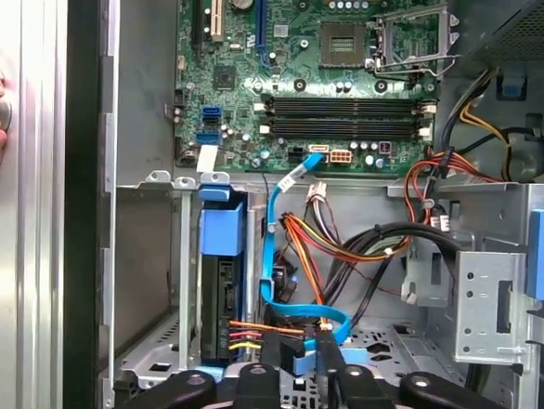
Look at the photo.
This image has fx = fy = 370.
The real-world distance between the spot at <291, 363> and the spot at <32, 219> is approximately 36.3 cm.
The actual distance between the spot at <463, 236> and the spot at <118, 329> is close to 25.4 cm.
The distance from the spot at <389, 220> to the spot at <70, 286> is 27.5 cm.
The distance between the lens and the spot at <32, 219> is 39.5 cm.
